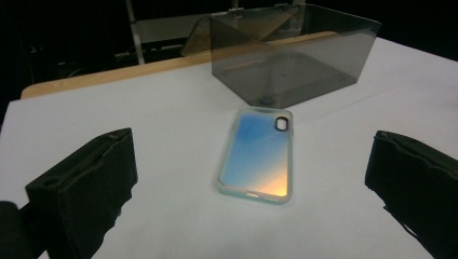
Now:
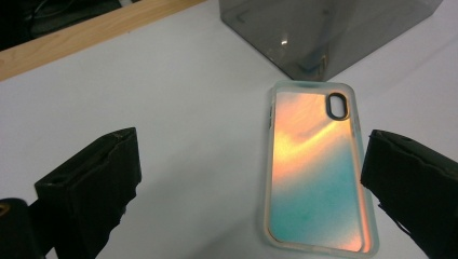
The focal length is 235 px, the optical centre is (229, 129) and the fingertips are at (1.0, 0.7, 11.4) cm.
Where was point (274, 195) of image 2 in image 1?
[227, 162]
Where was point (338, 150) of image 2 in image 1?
[277, 146]
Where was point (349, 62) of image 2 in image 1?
[293, 100]
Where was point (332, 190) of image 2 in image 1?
[268, 164]
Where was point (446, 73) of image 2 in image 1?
[361, 113]
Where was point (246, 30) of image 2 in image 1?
[228, 80]
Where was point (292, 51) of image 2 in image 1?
[256, 92]
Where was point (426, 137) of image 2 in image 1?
[341, 145]
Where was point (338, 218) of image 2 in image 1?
[268, 178]
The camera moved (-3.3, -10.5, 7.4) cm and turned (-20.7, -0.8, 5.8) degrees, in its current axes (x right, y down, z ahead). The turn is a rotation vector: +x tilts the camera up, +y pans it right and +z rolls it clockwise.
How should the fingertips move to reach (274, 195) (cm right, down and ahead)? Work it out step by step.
In image 1: (227, 162)
Lens distortion: small
Corrected for the turn = (227, 162) rotated by (20.7, 0.8, -5.8) degrees = (229, 76)
Shift in y = 76 - 195 = -119 px
Pixels from centre = 76 - 129 = -53 px
Depth = (focal length · move down - pixels from centre · move ahead) / shift = (235 · (-10.5) - (-53) · 7.4) / (-119) = (-2467.5 - (-392.2)) / (-119) = -2075.3 / (-119) = 17.4 cm
Right of the camera = (x - centre x) · depth / focal length = (274 - 229) · 17.4 / 235 = 3.3 cm
Down from the camera = (y - centre y) · depth / focal length = (195 - 129) · 17.4 / 235 = 4.9 cm
Offset = (right, down, depth) - fingertips = (3.3, 4.9, 17.4) - (1.0, 0.7, 11.4) = (2.3, 4.2, 6.0) cm
Between the fingers? no
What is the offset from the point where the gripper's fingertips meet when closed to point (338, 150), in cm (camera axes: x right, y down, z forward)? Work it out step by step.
In image 1: (277, 146)
Lens distortion: small
Corrected for the turn = (277, 146) rotated by (20.7, 0.8, -5.8) degrees = (280, 54)
Shift in y = 54 - 150 = -96 px
Pixels from centre = 54 - 129 = -75 px
Depth = (focal length · move down - pixels from centre · move ahead) / shift = (235 · (-10.5) - (-75) · 7.4) / (-96) = (-2467.5 - (-555)) / (-96) = -1912.5 / (-96) = 19.9 cm
Right of the camera = (x - centre x) · depth / focal length = (338 - 229) · 19.9 / 235 = 9.2 cm
Down from the camera = (y - centre y) · depth / focal length = (150 - 129) · 19.9 / 235 = 1.8 cm
Offset = (right, down, depth) - fingertips = (9.2, 1.8, 19.9) - (1.0, 0.7, 11.4) = (8.2, 1.1, 8.5) cm
Between the fingers? no
